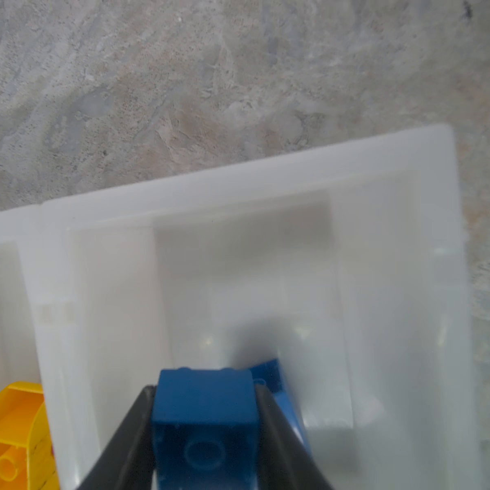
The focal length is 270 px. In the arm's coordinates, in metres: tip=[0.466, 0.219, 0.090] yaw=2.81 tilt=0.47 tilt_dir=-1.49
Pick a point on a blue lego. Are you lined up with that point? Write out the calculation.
Blue lego: at (203, 423)
Going straight down, the gripper lands at: (202, 402)
Error right in the picture ≈ 0.003 m
Error up in the picture ≈ 0.003 m
Picture right, in the arm's axes = (cos(yaw), sin(yaw)) = (cos(2.81), sin(2.81)) = (-0.946, 0.326)
Picture up, in the arm's axes = (-sin(yaw), cos(yaw)) = (-0.326, -0.946)
Move = error right × picture right + error up × picture up = 0.003 × (-0.946, 0.326) + 0.003 × (-0.326, -0.946) = (-0.004, -0.002) m
Target = tip + move = (0.466, 0.219) + (-0.004, -0.002) = (0.462, 0.217) m
Distance to move = √((-0.004)² + (-0.002)²) = 0.004 m
Lined up (within 0.02 m)? 0.004 < 0.02, so yes
